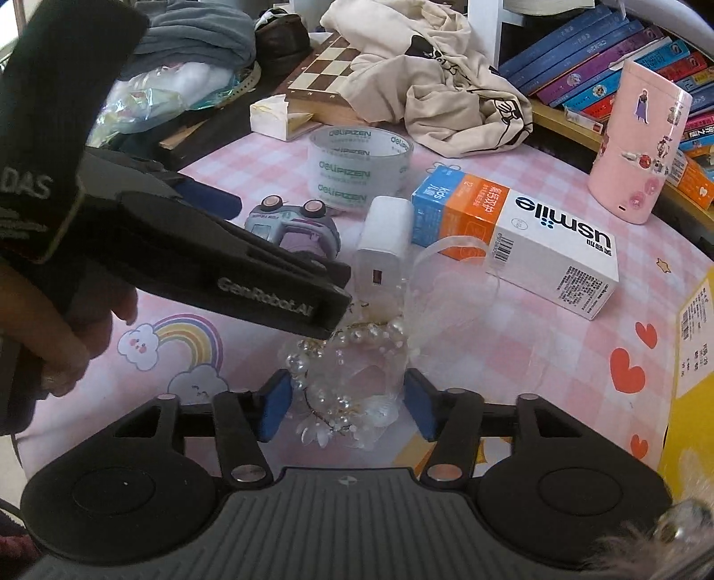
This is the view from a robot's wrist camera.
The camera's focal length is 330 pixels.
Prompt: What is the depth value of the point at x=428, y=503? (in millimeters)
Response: roughly 49mm

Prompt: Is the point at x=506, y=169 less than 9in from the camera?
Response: nope

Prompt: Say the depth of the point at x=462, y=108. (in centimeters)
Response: roughly 30.4cm

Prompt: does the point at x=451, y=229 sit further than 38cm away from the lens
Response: nope

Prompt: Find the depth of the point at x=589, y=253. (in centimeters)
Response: roughly 16.7cm

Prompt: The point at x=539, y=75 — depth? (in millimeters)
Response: roughly 331mm

